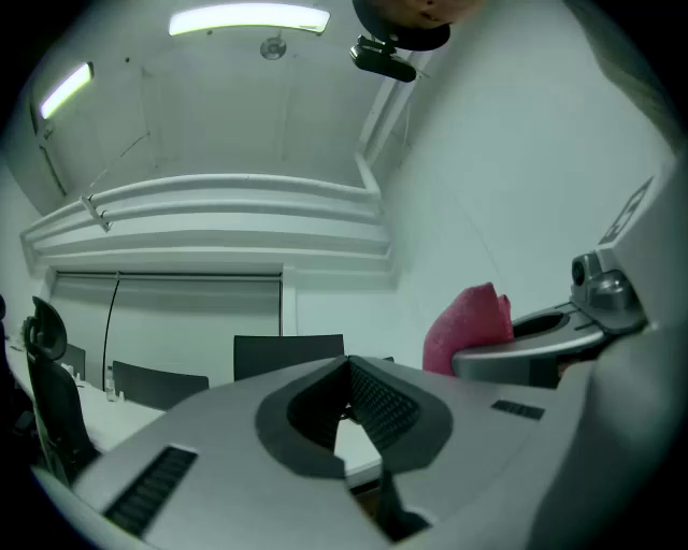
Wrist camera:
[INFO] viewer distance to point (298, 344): 73.3 centimeters
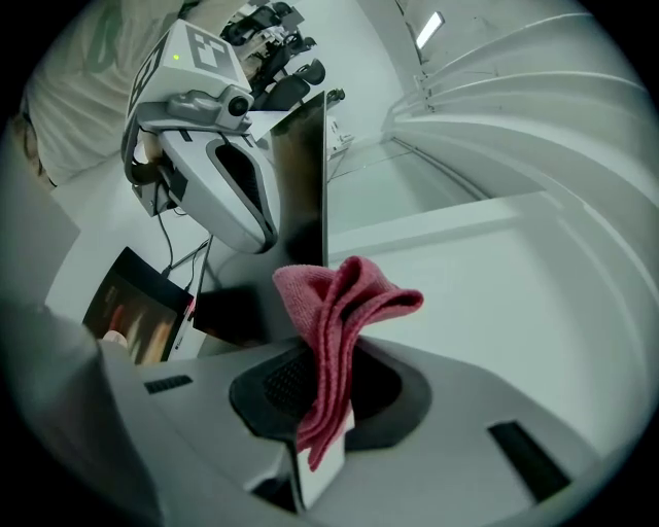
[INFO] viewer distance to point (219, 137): 8.4 centimeters
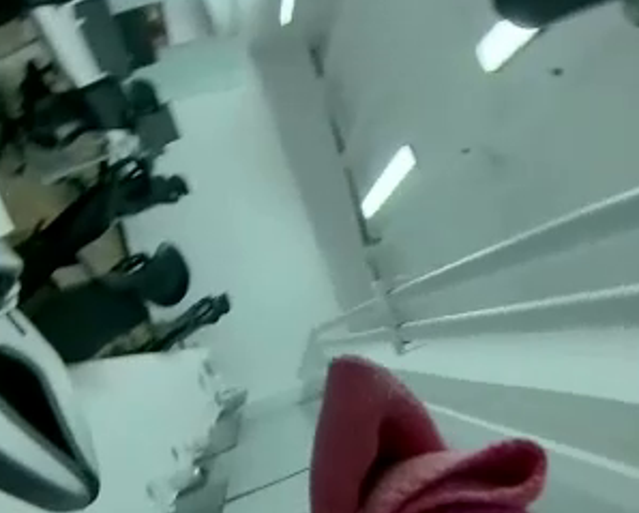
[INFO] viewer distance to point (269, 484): 137.9 centimeters
